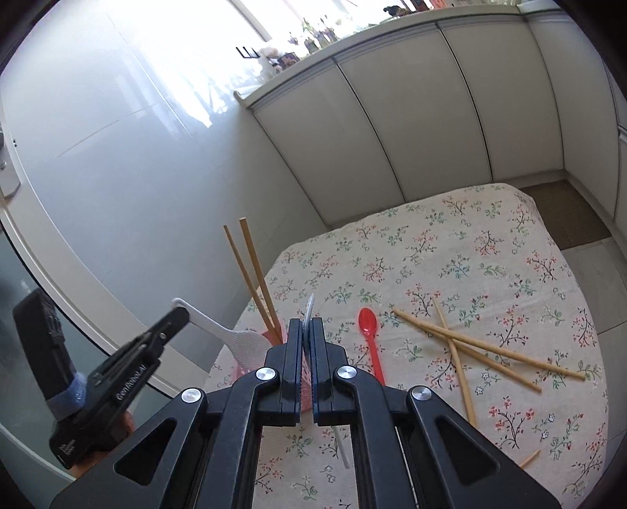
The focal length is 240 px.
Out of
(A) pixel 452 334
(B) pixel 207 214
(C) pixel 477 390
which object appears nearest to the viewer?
(C) pixel 477 390

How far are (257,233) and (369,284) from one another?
0.486m

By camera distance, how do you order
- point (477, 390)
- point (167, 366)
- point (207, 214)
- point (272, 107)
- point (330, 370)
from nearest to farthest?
point (330, 370) → point (477, 390) → point (167, 366) → point (207, 214) → point (272, 107)

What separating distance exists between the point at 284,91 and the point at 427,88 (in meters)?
0.526

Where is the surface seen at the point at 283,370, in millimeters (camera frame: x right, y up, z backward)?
(-8, -41, -85)

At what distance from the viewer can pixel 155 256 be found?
47.9 centimetres

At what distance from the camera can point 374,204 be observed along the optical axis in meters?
0.989

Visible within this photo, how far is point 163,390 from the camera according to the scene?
319 mm

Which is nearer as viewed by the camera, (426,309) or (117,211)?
(426,309)

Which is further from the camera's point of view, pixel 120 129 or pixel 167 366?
pixel 120 129

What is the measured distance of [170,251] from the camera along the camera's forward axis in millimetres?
514

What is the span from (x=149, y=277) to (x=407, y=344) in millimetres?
521

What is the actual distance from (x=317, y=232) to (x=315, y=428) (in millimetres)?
912

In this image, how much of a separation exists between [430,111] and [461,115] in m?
0.122

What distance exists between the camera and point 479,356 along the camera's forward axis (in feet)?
0.674

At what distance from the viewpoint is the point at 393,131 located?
0.737 meters

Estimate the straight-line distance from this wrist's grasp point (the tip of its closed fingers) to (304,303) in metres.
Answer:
0.324

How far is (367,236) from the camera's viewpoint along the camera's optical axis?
18.82 inches

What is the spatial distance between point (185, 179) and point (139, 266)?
270 millimetres

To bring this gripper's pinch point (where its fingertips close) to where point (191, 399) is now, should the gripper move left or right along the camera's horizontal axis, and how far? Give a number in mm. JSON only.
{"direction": "left", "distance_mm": 39}

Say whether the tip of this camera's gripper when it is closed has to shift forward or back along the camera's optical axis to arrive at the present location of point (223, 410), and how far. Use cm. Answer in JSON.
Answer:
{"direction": "back", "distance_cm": 6.5}

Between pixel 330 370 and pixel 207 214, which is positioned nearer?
pixel 330 370

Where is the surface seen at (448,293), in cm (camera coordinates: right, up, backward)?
(20.2, -4.1, -29.7)

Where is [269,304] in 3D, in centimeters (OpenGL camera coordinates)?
(-4.3, -4.6, -27.4)

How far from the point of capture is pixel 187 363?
37.9cm

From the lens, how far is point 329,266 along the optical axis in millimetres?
486

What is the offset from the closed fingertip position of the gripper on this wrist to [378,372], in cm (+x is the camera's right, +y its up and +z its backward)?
(8.9, -9.8, -13.9)
